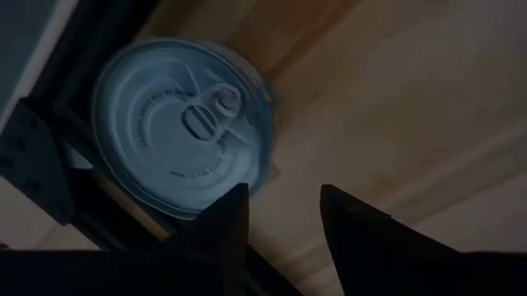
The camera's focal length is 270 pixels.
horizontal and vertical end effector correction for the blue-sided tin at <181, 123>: left by 48 millimetres, then up by 26 millimetres
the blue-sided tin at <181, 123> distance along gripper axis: 21 millimetres
